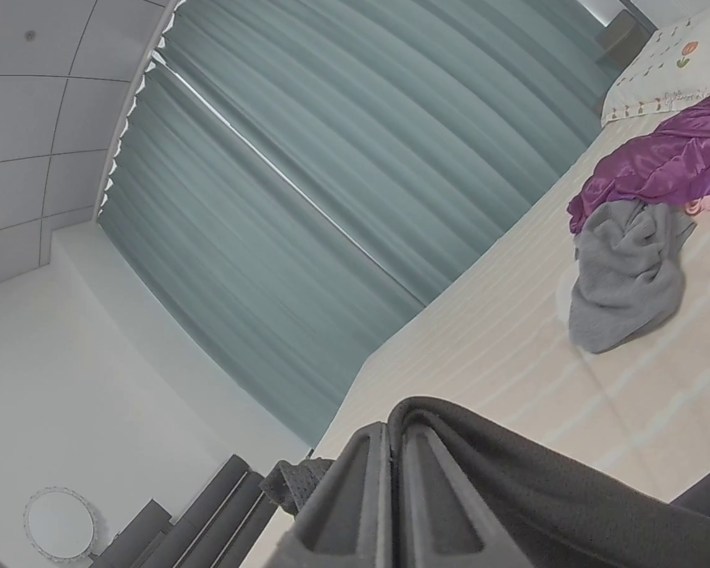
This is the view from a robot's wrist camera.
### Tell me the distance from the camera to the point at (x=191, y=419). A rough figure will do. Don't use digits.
Two hundred twenty-seven centimetres

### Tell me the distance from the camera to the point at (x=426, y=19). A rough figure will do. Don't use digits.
One hundred twenty-six centimetres

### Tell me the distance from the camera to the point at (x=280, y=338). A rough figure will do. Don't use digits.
Two hundred twenty-six centimetres

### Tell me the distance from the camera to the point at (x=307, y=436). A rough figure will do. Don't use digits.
Two hundred fifty-six centimetres

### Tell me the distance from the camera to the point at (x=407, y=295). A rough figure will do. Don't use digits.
One hundred eighty-one centimetres

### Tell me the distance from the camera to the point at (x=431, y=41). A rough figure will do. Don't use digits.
One hundred thirty centimetres

